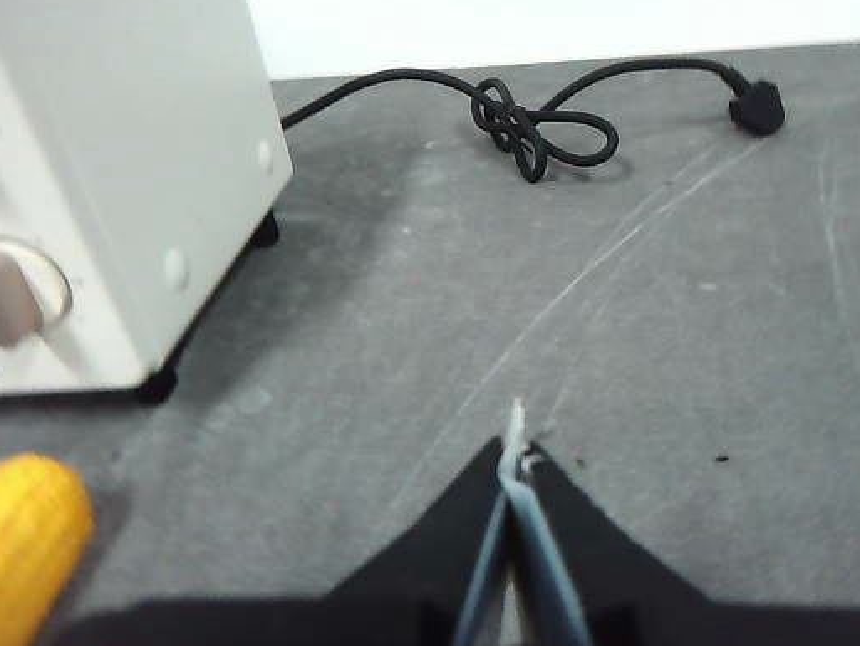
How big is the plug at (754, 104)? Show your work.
Actual size ≈ 3.2 cm
Opposite edges: (747, 89), (769, 133)
Apparent size = √((769 - 747)² + (133 - 89)²) = 49 px
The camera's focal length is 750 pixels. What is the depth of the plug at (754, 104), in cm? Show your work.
Depth = focal length × actual size / apparent size = 750 × 3.2 / 49 = 49.0 cm
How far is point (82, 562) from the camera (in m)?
0.271
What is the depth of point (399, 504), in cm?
27.8
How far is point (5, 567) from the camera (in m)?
0.235
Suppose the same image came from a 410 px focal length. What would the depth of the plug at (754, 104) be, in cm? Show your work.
Depth = focal length × actual size / apparent size = 410 × 3.2 / 49 = 26.8 cm
